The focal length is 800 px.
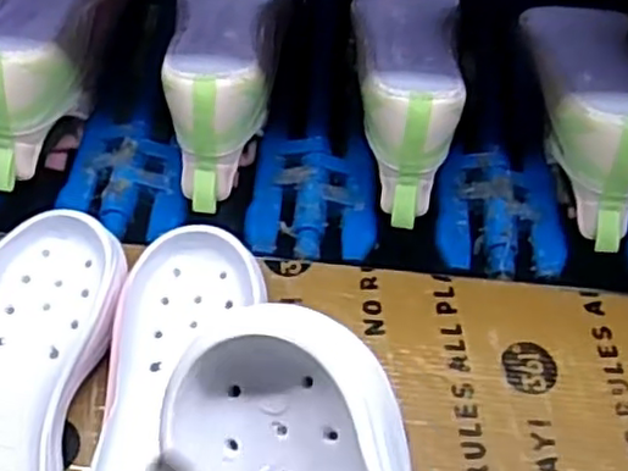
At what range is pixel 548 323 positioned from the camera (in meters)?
0.501

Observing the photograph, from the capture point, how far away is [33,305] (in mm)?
460

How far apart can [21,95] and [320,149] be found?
8.64 inches

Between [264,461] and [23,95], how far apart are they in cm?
34.9

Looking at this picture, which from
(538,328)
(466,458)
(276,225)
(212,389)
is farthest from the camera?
(276,225)

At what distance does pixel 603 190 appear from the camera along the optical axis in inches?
21.25

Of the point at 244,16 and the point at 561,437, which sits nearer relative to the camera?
the point at 561,437

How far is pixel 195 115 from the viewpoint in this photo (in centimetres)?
52.6

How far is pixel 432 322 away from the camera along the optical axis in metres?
0.498

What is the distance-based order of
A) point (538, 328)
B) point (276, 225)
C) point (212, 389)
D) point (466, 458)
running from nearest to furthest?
point (212, 389) → point (466, 458) → point (538, 328) → point (276, 225)

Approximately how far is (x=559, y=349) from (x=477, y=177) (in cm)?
16.8

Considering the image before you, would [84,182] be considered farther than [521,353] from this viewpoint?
Yes

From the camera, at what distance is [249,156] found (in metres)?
0.639

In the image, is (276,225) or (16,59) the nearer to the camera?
(16,59)

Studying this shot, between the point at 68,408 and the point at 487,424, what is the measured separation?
0.237m

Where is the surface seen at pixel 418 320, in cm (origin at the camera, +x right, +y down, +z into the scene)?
(6.5, 5.3, 49.8)

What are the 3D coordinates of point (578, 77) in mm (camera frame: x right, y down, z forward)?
(185, -110, 565)

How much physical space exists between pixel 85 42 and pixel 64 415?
0.292m

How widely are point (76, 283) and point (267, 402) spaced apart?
0.755 ft

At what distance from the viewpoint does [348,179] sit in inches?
23.91

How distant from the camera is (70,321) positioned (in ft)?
1.504

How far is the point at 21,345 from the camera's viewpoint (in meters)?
0.449

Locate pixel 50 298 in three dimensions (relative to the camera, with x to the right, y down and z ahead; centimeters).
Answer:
(-15.5, 3.7, 46.4)
